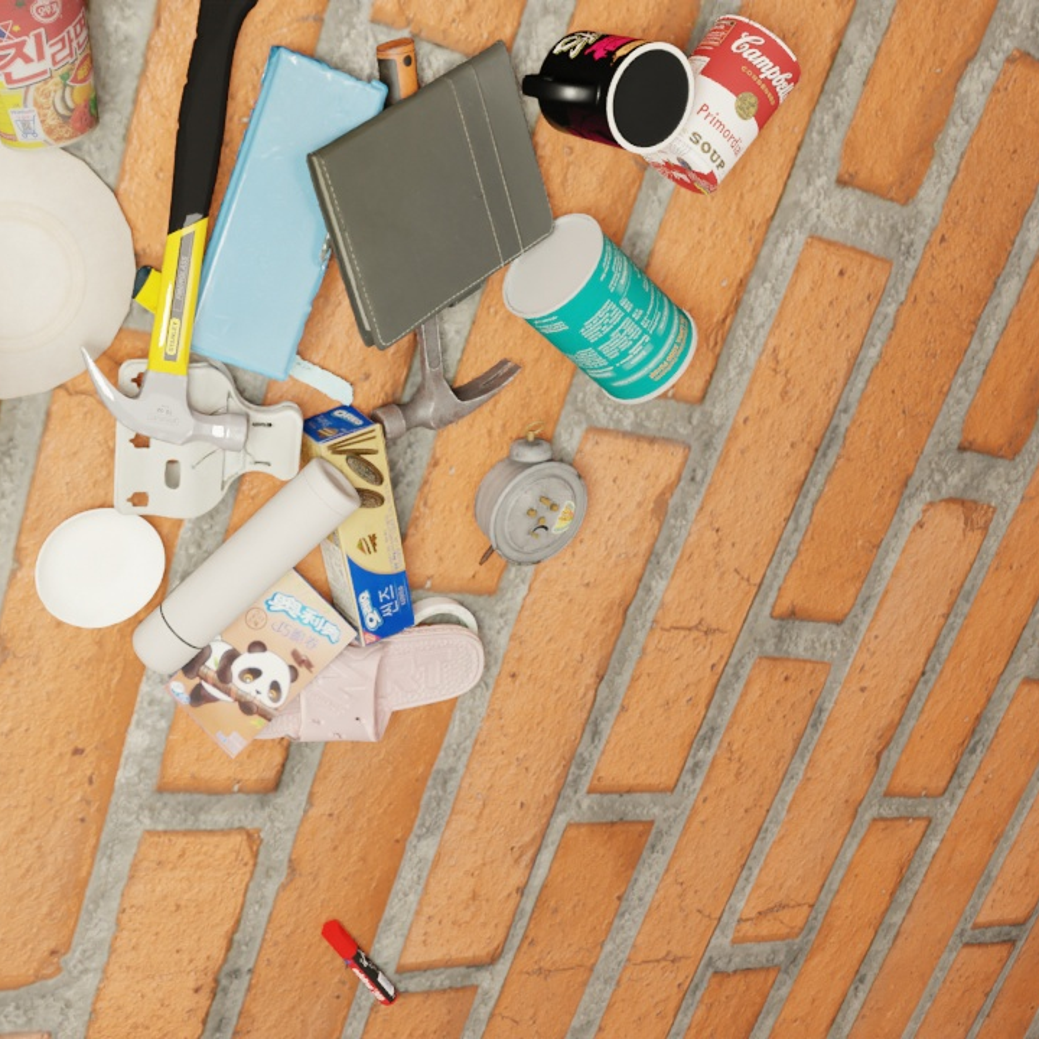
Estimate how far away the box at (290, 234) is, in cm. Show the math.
Edge pixels: (326, 63), (229, 365)
Physical size ≈ 23.9 cm
Apparent size = √((326 - 229)² + (365 - 63)²) = 317 px
Focal length ≈ 1320 px
Depth = focal length · physical size / apparent size = 1320 · 23.9 / 317 = 99.5 cm
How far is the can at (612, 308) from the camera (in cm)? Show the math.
Edge pixels: (532, 247), (671, 388)
Physical size ≈ 16.8 cm
Apparent size = √((671 - 532)² + (388 - 247)²) = 198 px
Depth = focal length · physical size / apparent size = 1320 · 16.8 / 198 = 112.0 cm
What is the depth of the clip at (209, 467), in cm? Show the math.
Edge pixels: (115, 438), (302, 438)
Physical size ≈ 14.6 cm
Apparent size = 302 - 115 = 187 px
Depth = focal length · physical size / apparent size = 1320 · 14.6 / 187 = 103.1 cm
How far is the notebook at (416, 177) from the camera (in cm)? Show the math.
Edge pixels: (501, 43), (369, 345)
Physical size ≈ 25.3 cm
Apparent size = √((501 - 369)² + (345 - 43)²) = 330 px
Depth = focal length · physical size / apparent size = 1320 · 25.3 / 330 = 101.2 cm
